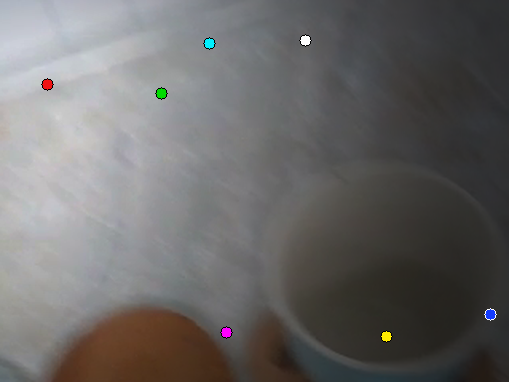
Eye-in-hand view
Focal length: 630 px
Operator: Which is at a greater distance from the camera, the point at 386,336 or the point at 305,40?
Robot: The point at 305,40.
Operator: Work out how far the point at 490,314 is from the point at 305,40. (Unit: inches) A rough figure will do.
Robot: Approx. 11 inches.
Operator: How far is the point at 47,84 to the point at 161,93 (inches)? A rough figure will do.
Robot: Approx. 4 inches.
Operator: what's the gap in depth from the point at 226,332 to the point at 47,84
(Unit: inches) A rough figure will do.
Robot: Approx. 5 inches.
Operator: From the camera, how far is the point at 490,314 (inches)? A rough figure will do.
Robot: Approx. 8 inches.
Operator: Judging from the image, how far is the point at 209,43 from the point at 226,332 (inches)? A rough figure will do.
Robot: Approx. 9 inches.
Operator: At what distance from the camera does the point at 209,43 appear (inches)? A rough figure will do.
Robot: Approx. 18 inches.
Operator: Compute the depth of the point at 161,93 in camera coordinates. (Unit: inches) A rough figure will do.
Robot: Approx. 17 inches.
